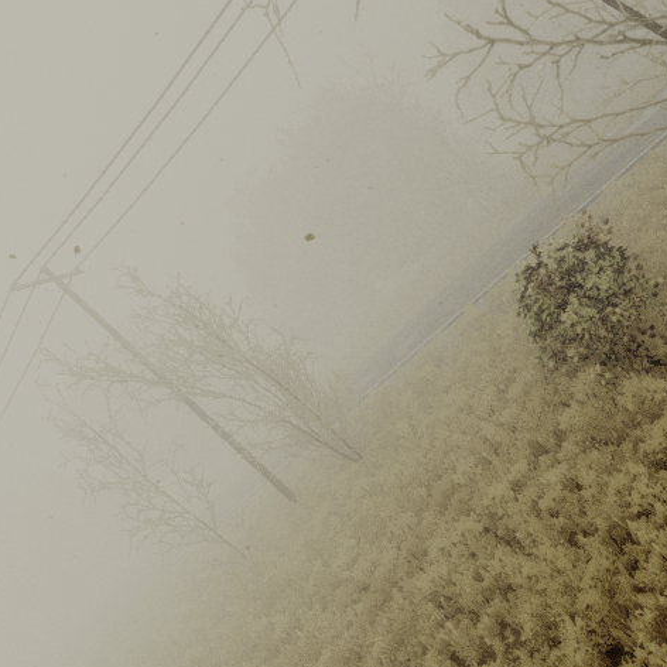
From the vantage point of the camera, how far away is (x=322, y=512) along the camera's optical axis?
1325cm

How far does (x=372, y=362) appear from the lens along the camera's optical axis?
991 inches

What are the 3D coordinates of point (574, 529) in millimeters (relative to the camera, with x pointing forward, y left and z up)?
(6356, -3390, -2715)

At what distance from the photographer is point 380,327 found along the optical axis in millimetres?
33956

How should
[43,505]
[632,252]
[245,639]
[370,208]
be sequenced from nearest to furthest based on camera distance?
[632,252] < [245,639] < [370,208] < [43,505]

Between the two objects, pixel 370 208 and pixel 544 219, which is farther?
pixel 370 208

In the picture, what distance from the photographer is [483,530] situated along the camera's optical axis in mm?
7936

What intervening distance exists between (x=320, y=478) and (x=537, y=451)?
9.97 m

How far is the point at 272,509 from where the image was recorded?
58.8ft

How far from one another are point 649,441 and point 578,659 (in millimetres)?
2655

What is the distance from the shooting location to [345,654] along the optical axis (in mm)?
8091

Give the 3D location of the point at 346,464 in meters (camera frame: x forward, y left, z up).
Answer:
(15.52, -0.51, -4.33)

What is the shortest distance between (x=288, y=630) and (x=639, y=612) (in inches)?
319

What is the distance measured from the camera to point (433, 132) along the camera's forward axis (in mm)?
27165

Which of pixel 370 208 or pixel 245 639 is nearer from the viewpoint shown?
pixel 245 639

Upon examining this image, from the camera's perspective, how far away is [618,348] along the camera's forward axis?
8082 mm

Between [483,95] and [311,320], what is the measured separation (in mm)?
26912

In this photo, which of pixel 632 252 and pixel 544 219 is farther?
pixel 544 219

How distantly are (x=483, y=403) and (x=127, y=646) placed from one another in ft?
63.5

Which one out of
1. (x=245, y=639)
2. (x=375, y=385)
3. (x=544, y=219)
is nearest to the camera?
(x=245, y=639)
